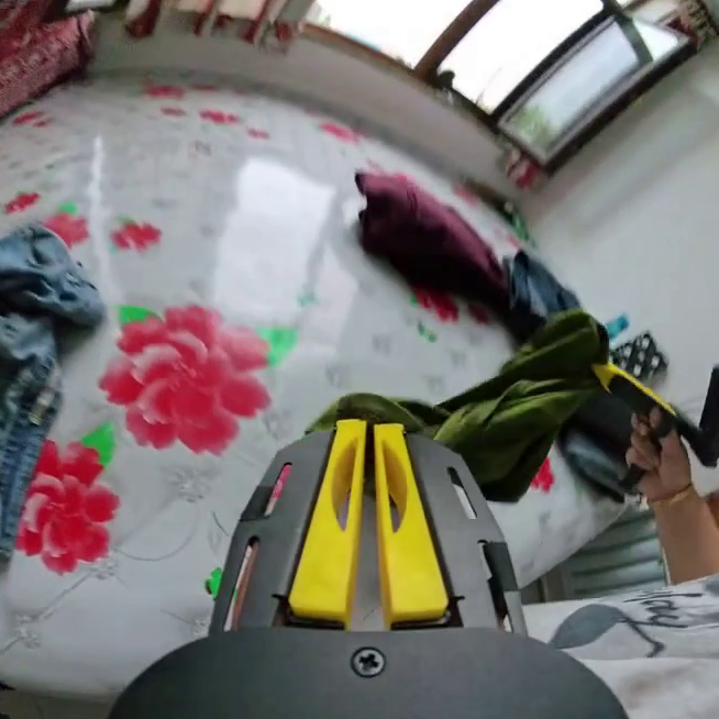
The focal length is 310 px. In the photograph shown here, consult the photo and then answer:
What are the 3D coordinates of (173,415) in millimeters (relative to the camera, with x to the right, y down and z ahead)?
(-200, 51, 295)

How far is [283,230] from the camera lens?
0.571 m

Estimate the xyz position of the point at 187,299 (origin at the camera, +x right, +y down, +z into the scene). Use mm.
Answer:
(-230, -88, 387)

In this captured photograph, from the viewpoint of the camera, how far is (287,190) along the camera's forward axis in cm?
67.4

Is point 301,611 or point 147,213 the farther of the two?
point 147,213

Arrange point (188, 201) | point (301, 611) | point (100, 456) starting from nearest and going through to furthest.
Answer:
point (301, 611), point (100, 456), point (188, 201)

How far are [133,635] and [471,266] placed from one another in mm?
841

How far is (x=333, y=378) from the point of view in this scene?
0.422 meters

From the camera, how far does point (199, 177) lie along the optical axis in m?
0.569

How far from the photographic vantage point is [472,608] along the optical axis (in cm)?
5.0

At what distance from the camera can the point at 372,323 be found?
52.8cm

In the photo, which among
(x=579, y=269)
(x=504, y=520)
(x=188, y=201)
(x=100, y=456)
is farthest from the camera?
(x=579, y=269)

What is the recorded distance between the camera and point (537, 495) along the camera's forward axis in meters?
0.501

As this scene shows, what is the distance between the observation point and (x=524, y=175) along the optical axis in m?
1.582

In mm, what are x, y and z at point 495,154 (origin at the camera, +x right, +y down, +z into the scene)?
(781, -1280, 1590)

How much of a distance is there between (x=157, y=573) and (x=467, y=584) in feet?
0.948

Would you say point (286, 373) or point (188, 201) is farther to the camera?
point (188, 201)

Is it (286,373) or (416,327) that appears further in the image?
(416,327)

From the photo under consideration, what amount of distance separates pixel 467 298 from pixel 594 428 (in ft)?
1.482

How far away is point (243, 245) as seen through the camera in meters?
0.498

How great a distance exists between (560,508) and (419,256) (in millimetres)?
619

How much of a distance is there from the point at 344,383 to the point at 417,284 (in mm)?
360

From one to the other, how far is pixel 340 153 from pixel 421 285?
0.685 m
